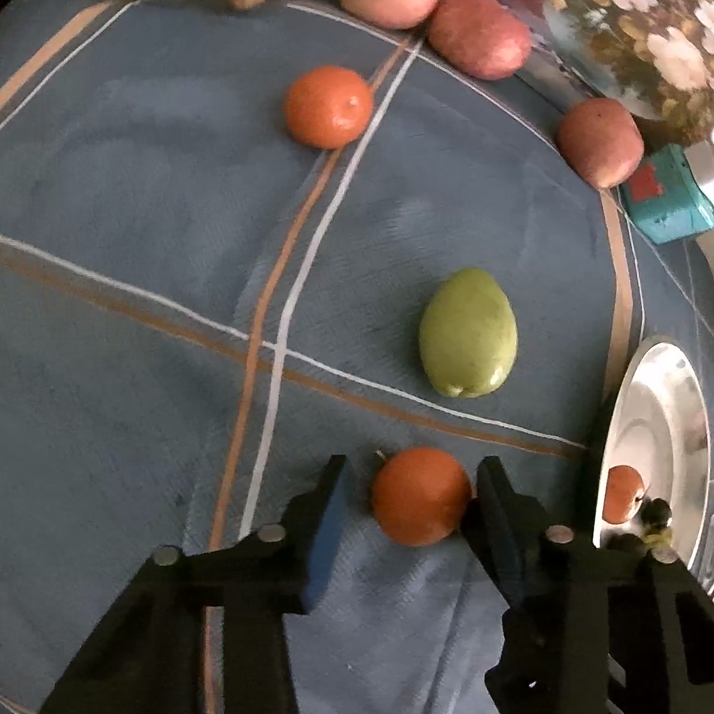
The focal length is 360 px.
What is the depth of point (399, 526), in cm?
11.0
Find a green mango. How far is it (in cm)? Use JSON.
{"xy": [469, 324], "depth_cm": 12.4}
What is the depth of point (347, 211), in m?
0.137
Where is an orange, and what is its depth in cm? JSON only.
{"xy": [327, 106], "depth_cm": 11.2}
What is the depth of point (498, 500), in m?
0.097
